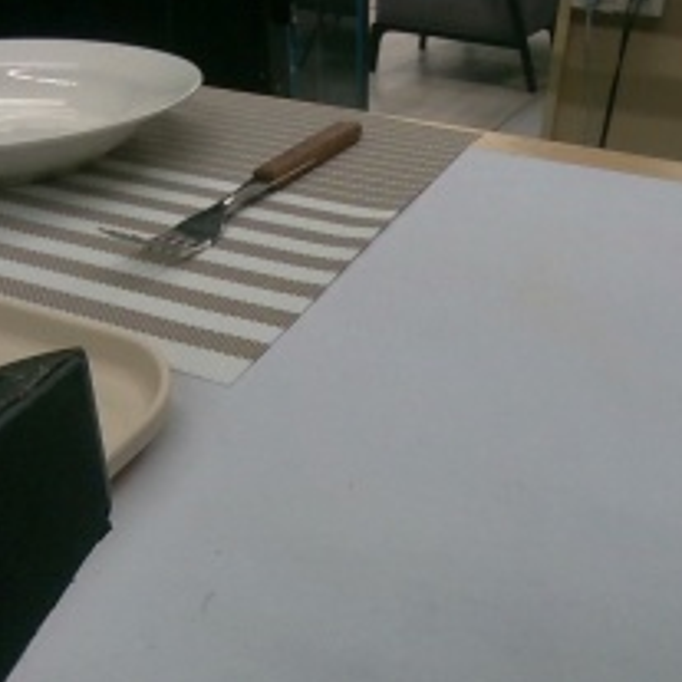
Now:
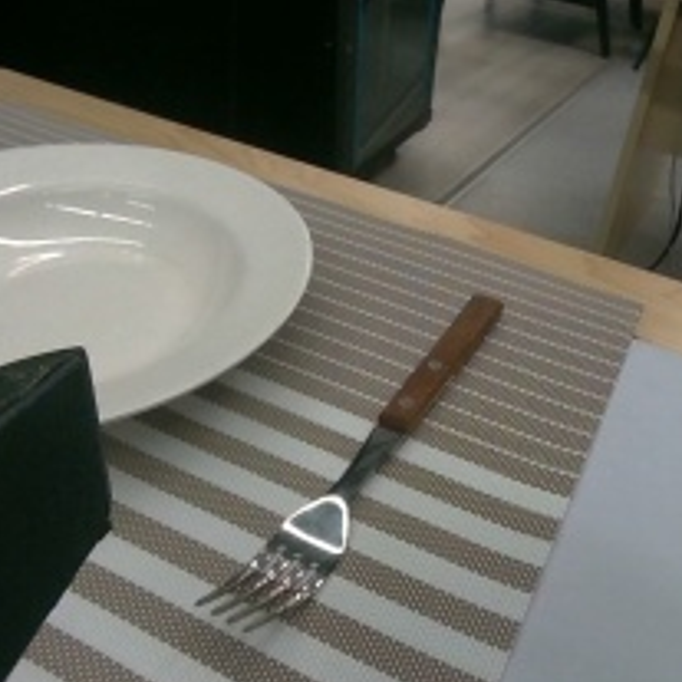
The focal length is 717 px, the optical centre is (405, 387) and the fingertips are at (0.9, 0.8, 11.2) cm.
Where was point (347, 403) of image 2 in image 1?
[229, 177]
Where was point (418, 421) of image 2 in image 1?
[285, 182]
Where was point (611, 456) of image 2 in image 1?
[442, 198]
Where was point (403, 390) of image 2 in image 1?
[271, 161]
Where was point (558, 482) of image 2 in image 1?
[391, 207]
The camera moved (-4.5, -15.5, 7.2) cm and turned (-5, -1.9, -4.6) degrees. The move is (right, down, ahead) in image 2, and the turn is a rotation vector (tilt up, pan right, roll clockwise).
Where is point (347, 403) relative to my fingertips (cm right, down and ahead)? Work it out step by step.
Same point in image 1: (229, 177)
Lens distortion: small
With the camera's turn undone = (229, 177) rotated by (5, 1.9, 4.6) degrees = (269, 96)
Shift in y = 96 - 403 = -307 px
Pixels from centre = 96 - 387 = -291 px
Depth = (focal length * move down - pixels from centre * move ahead) / shift = (717 * (-15.5) - (-291) * 7.2) / (-307) = (-11113.5 - (-2095.2)) / (-307) = -9018.3 / (-307) = 29.4 cm
Right of the camera = (x - centre x) * depth / focal length = (347 - 405) * 29.4 / 717 = -2.4 cm
Down from the camera = (y - centre y) * depth / focal length = (403 - 387) * 29.4 / 717 = 0.7 cm
From the fingertips = (right, down, depth) - fingertips = (-2.4, 0.7, 29.4) - (0.9, 0.8, 11.2) = (-3.3, -0.1, 18.2) cm
Between the fingers? no
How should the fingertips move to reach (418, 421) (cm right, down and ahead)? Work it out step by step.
Same point in image 1: (285, 182)
Lens distortion: small
With the camera's turn undone = (285, 182) rotated by (5, 1.9, 4.6) degrees = (326, 105)
Shift in y = 105 - 421 = -316 px
Pixels from centre = 105 - 387 = -282 px
Depth = (focal length * move down - pixels from centre * move ahead) / shift = (717 * (-15.5) - (-282) * 7.2) / (-316) = (-11113.5 - (-2030.4)) / (-316) = -9083.1 / (-316) = 28.7 cm
Right of the camera = (x - centre x) * depth / focal length = (418 - 405) * 28.7 / 717 = 0.5 cm
Down from the camera = (y - centre y) * depth / focal length = (421 - 387) * 28.7 / 717 = 1.4 cm
From the fingertips = (right, down, depth) - fingertips = (0.5, 1.4, 28.7) - (0.9, 0.8, 11.2) = (-0.4, 0.6, 17.5) cm
Between the fingers? no
